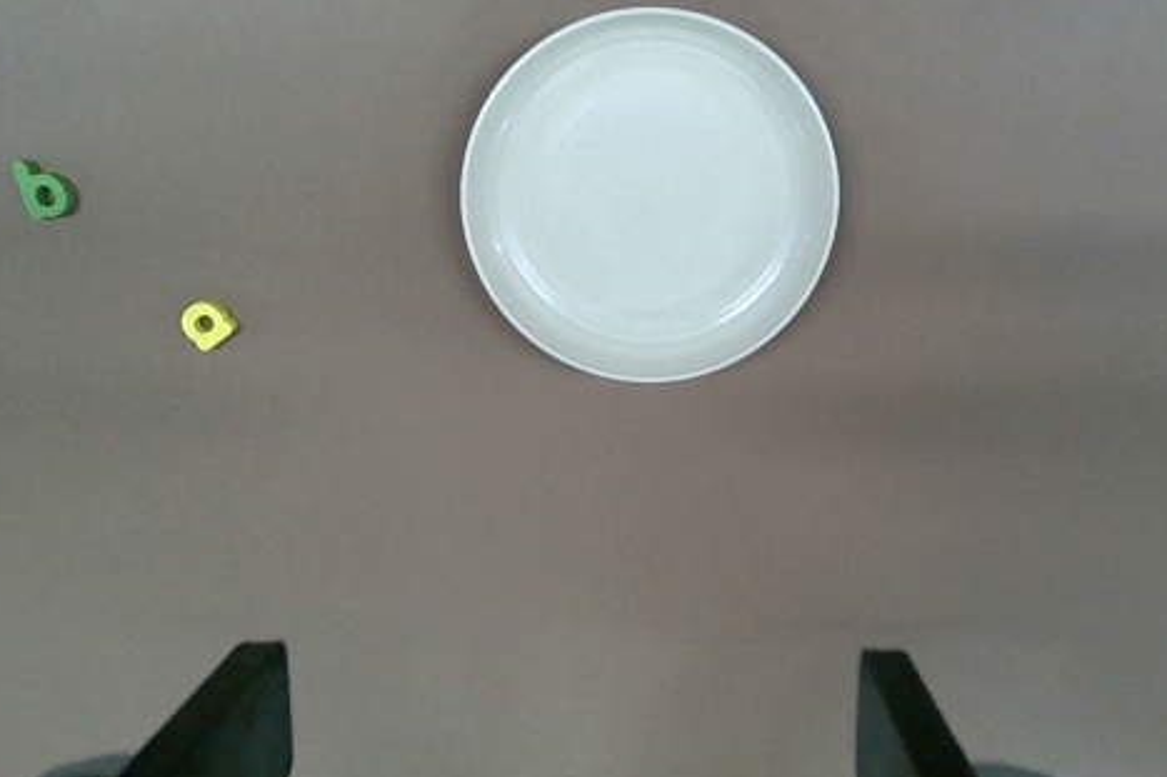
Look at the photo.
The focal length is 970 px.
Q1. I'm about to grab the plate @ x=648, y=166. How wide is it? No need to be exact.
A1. 20 centimetres

